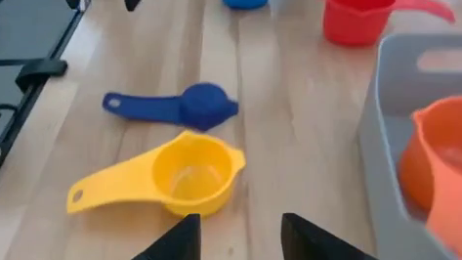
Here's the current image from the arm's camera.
Find the distance between the round-bowled orange plastic measuring cup seen at (x=460, y=159) and the camera.
roughly 0.248 m
How much do the fingers need to go left or right to get in line with the round-bowled orange plastic measuring cup seen at (x=460, y=159)?
0.188 m to the right
